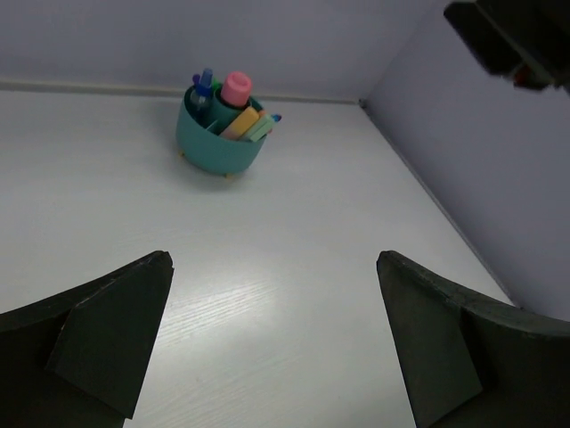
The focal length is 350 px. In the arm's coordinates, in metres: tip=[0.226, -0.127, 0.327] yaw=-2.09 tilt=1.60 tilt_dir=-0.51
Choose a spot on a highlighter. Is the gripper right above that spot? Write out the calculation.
Highlighter: at (248, 118)
Going straight down, the gripper lands at: (165, 412)
Error right in the image ≈ 0.020 m
Error up in the image ≈ 0.378 m
Image right, in the arm's axes = (cos(yaw), sin(yaw)) = (cos(-2.09), sin(-2.09)) = (-0.496, -0.868)
Image up, in the arm's axes = (-sin(yaw), cos(yaw)) = (0.868, -0.496)
Move = error right × image right + error up × image up = 0.020 × (-0.496, -0.868) + 0.378 × (0.868, -0.496) = (0.318, -0.205) m
Goal = tip + move = (0.226, -0.127) + (0.318, -0.205) = (0.544, -0.332) m
Length of the move = √(0.318² + (-0.205)²) = 0.378 m
Lined up (within 0.02 m)? 0.378 ≥ 0.02, so no
